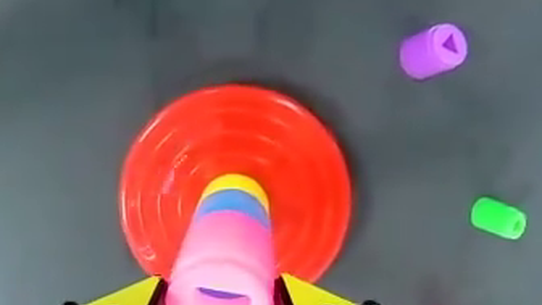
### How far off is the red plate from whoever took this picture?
The depth is 227 mm.

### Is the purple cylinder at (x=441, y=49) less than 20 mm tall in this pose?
no

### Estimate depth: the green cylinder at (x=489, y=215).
I'd estimate 229 mm.

